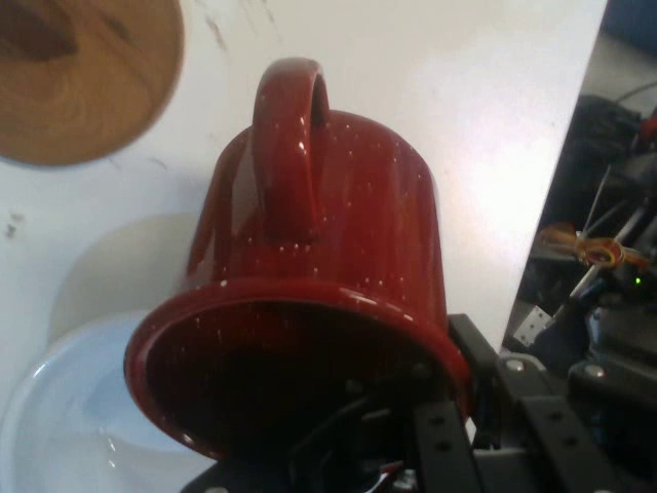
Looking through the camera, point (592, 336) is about 69.3 cm away.
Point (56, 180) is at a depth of 36.8 cm.
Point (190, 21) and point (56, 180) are 12.3 cm apart.
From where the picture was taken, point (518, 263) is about 39.0 cm away.
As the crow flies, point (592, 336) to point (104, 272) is 53.9 cm.
